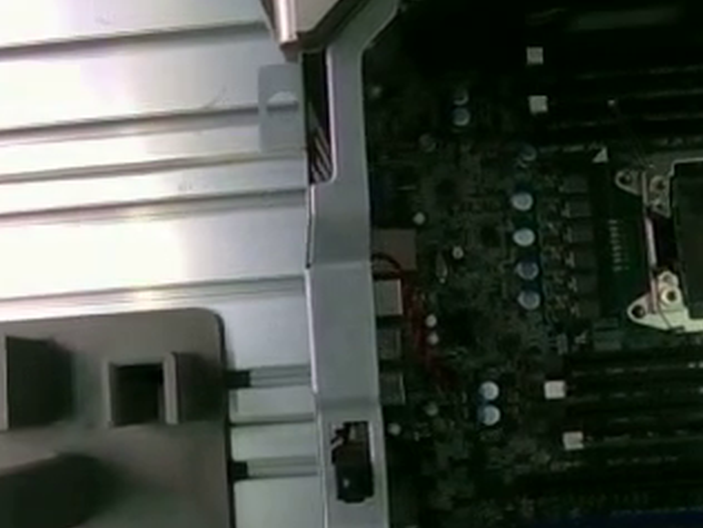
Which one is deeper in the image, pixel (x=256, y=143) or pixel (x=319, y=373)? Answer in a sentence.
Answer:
I'd go with pixel (x=256, y=143).
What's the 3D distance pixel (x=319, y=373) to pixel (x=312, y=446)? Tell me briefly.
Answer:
About 17.2 centimeters.
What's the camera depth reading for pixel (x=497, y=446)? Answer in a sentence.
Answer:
The camera is 35.4 centimeters from pixel (x=497, y=446).
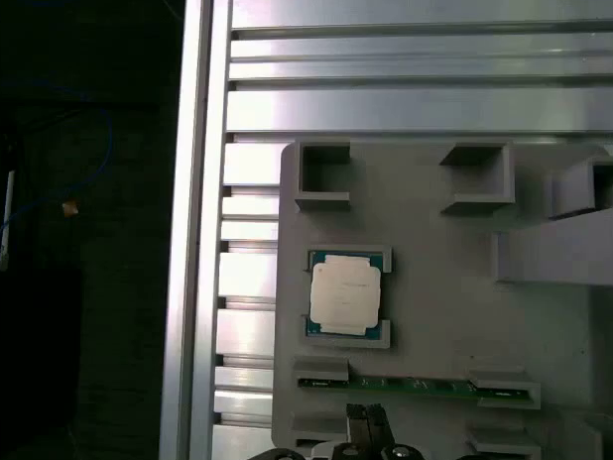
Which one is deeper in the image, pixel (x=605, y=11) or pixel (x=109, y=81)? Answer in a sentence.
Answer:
I'd go with pixel (x=109, y=81).
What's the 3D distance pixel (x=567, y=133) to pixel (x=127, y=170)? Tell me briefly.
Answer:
About 122.8 centimeters.
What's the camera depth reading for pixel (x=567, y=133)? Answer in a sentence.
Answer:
The camera is 29.8 centimeters from pixel (x=567, y=133).
